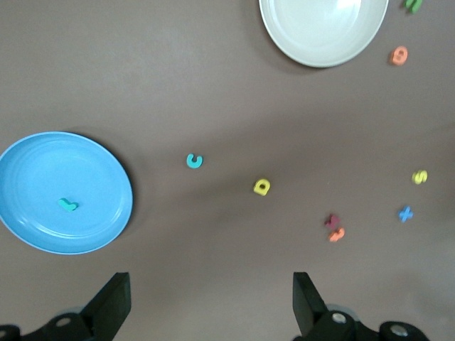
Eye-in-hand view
What's the vertical misalignment between the gripper heading and the blue plate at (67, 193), seen in the wrist cam (centimeters)? Answer: Up: 0.7 cm.
Approach-axis distance from fingertips to the blue plate, please. Answer in centimeters. Answer: 26.9 cm.
Camera view: the blue plate left or right of the gripper? Answer: Left.
